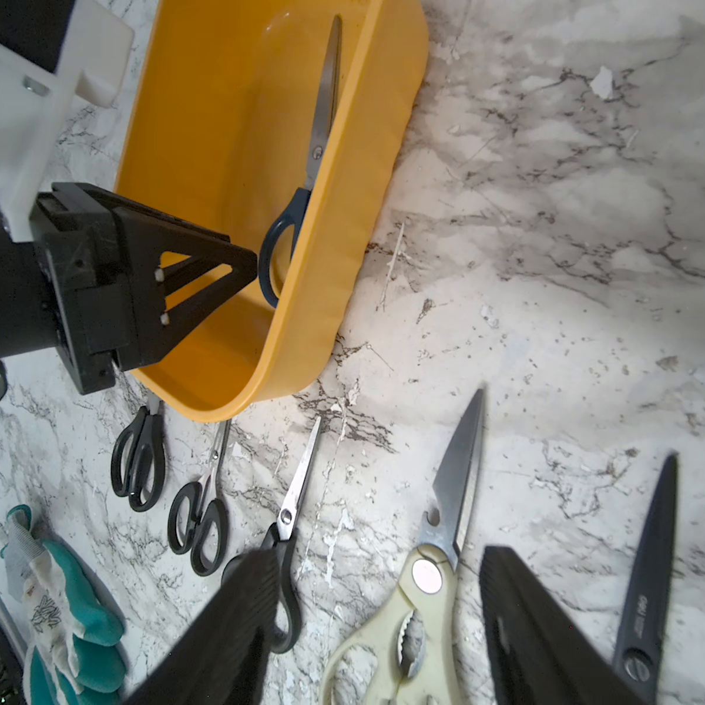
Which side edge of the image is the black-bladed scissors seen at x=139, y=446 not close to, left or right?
right
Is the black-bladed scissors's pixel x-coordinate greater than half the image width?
no
